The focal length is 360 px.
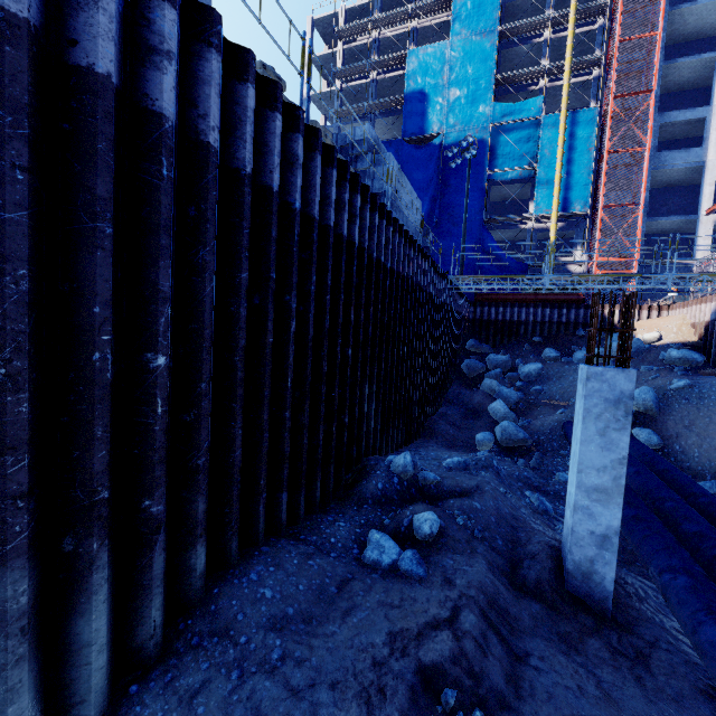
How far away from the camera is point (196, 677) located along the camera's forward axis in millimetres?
3133

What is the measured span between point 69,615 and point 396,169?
1150 centimetres

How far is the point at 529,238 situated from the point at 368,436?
3065cm

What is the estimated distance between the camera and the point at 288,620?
374cm

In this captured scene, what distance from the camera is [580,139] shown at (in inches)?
1128

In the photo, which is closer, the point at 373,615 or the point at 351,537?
the point at 373,615

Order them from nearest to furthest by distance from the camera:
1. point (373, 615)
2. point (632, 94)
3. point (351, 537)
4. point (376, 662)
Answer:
1. point (376, 662)
2. point (373, 615)
3. point (351, 537)
4. point (632, 94)

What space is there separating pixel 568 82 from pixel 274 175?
35820 millimetres

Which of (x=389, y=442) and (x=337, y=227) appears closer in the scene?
(x=337, y=227)

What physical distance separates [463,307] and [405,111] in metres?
23.2

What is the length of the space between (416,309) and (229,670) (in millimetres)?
9681

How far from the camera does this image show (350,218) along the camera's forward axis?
21.4 ft

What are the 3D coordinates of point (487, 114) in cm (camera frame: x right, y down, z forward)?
(1126, -2121, 3120)

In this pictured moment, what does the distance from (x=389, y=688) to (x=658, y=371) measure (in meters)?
19.5

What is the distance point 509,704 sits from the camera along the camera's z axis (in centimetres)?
357

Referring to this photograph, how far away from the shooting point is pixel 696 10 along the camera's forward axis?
27656 millimetres

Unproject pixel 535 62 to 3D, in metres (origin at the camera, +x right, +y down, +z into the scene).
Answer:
(16.62, -27.74, 33.56)

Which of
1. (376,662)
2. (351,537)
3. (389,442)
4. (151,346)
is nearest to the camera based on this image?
(151,346)

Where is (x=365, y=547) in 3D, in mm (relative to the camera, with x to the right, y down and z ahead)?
(107, 2802, 5289)

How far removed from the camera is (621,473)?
516 centimetres

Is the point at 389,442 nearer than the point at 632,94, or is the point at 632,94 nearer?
the point at 389,442

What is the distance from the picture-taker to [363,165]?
1035 centimetres

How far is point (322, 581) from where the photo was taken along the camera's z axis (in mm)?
4352
